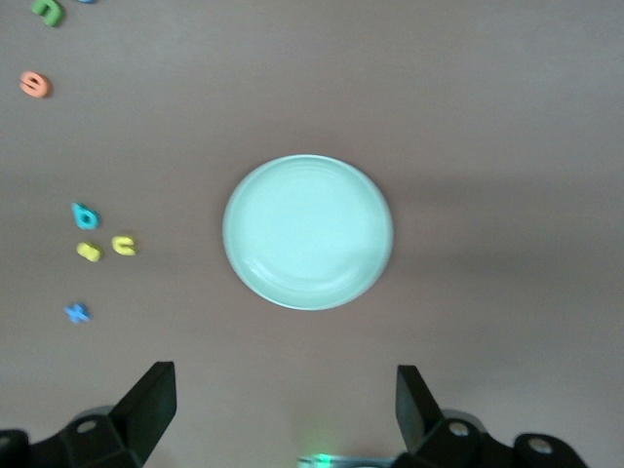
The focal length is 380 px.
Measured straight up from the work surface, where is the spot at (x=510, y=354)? 0.0 in
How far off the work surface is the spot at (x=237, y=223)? 0.6 in
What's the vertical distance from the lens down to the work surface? 17.8 in
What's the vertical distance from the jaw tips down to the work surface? 12.6 in
